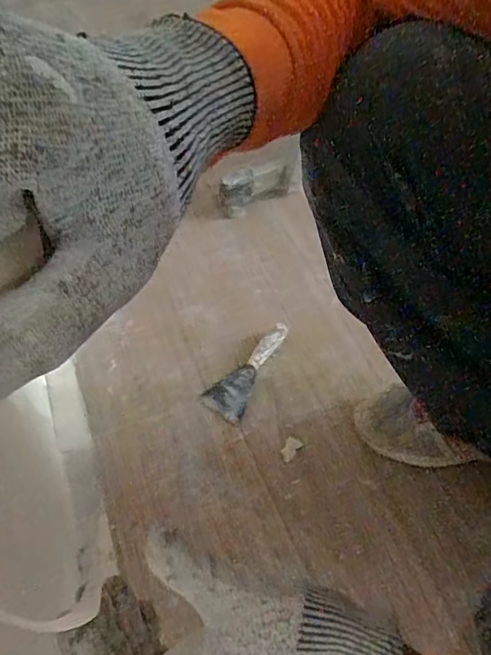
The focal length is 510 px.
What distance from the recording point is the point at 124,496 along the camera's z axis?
65.3 centimetres

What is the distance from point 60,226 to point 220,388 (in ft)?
1.944

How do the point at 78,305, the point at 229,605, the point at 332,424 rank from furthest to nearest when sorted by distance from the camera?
the point at 332,424, the point at 229,605, the point at 78,305

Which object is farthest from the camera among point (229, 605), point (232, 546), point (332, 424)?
point (332, 424)

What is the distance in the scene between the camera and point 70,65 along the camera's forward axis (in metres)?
0.139

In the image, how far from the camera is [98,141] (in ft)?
0.464

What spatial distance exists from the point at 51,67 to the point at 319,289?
723mm

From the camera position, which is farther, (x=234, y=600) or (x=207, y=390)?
(x=207, y=390)

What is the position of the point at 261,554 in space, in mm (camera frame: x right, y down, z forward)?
(20, 274, 611)

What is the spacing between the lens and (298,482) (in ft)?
2.162

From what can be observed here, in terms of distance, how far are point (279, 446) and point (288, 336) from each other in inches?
6.95

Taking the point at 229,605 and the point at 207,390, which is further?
the point at 207,390

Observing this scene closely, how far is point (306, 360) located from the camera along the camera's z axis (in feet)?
2.472

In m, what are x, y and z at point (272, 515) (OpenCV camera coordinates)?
(0.035, 0.238, 0.638)

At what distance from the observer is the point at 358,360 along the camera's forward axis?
29.36 inches

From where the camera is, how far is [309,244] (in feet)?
2.759

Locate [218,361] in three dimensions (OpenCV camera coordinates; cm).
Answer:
(-4.0, 5.1, 76.5)

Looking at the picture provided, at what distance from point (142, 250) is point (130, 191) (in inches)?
0.74

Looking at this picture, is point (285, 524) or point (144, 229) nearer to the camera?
point (144, 229)

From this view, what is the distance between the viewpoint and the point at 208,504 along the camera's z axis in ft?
2.124

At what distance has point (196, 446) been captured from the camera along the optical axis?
695 mm

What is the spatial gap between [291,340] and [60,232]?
642mm

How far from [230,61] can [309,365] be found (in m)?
0.567
